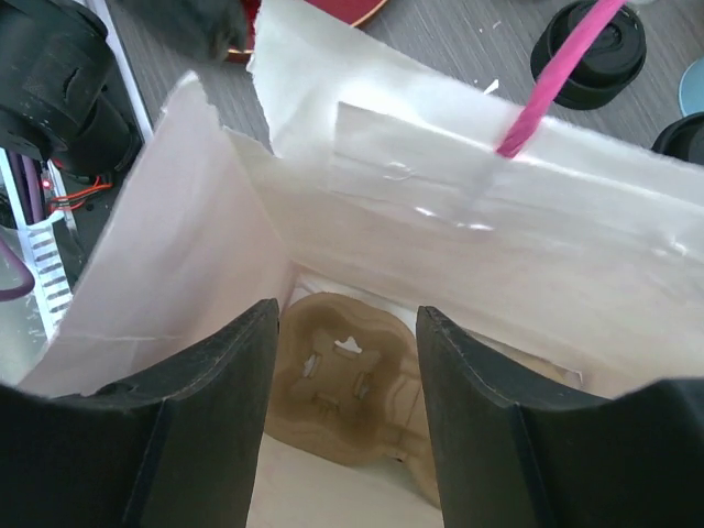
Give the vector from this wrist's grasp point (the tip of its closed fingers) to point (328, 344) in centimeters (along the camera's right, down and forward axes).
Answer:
(-1.7, 4.5, 18.7)

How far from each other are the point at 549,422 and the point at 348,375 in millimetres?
291

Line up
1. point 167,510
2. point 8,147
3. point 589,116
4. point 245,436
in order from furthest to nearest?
1. point 589,116
2. point 8,147
3. point 245,436
4. point 167,510

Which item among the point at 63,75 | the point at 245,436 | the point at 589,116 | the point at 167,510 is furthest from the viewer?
the point at 589,116

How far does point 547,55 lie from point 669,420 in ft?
1.359

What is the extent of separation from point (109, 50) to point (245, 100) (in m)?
0.127

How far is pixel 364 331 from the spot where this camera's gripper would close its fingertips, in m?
0.163

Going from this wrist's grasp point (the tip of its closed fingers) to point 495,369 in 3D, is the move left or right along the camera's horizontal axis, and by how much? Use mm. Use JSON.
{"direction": "right", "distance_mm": 32}

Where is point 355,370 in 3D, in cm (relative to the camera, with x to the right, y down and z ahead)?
(0.2, 8.2, 33.2)

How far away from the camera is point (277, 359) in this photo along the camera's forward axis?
0.290 meters

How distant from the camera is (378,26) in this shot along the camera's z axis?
0.402 m

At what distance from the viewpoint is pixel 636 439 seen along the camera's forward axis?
0.040 m

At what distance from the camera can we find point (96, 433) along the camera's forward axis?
0.156ft

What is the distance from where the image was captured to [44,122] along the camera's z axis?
242mm

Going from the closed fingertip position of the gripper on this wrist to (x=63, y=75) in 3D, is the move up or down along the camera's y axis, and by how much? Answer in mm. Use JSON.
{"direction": "up", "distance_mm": 126}

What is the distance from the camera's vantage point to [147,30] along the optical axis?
0.391 m

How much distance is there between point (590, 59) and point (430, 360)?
0.353 m

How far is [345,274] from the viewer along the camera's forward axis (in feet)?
0.972

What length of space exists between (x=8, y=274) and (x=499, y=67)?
45.9cm

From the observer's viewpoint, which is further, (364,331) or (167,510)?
(364,331)

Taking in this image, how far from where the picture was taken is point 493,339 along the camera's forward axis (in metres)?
0.309

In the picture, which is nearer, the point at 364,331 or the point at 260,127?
the point at 364,331

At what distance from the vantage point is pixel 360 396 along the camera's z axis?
0.322 m

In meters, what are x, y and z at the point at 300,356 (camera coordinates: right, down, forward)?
(-0.039, 0.069, 0.319)

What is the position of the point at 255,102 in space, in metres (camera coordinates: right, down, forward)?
(-0.087, -0.143, 0.381)

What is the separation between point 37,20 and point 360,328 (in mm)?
262

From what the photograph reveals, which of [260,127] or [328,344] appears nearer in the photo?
[328,344]
